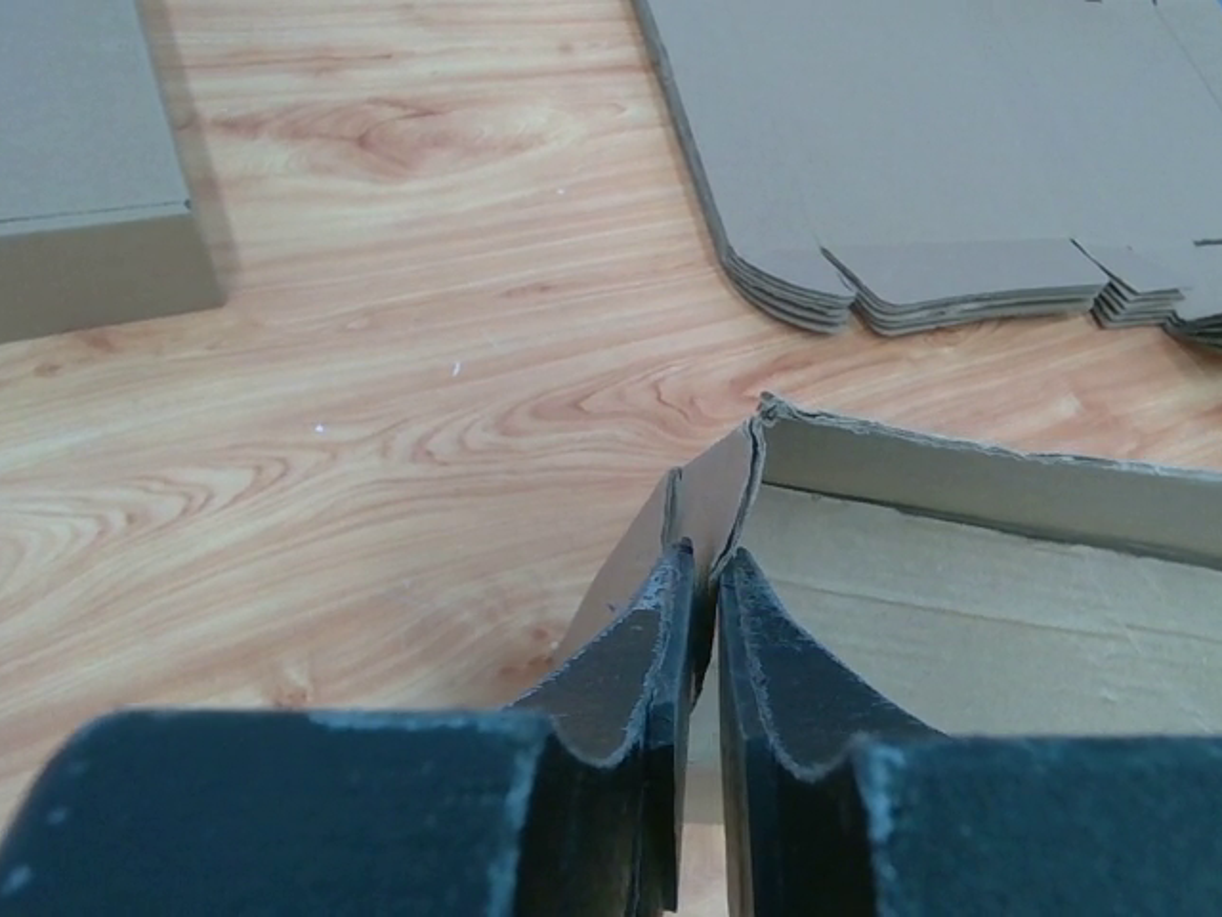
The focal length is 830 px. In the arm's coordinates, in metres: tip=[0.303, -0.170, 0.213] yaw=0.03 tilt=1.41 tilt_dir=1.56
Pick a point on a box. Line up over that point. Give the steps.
Box: pixel (44, 234)
Spot straight below the gripper: (708, 562)
Error right in the picture ≈ -0.206 m
Error up in the picture ≈ 0.153 m
Picture right, in the arm's axes = (cos(yaw), sin(yaw)) = (cos(0.03), sin(0.03)) = (1.000, 0.030)
Picture up, in the arm's axes = (-sin(yaw), cos(yaw)) = (-0.030, 1.000)
Move = error right × picture right + error up × picture up = -0.206 × (1.000, 0.030) + 0.153 × (-0.030, 1.000) = (-0.211, 0.147) m
Target = tip + move = (0.303, -0.170) + (-0.211, 0.147) = (0.092, -0.023) m
Length of the move = √((-0.211)² + 0.147²) = 0.257 m
Lined up already (within 0.02 m)? 0.257 ≥ 0.02, so no
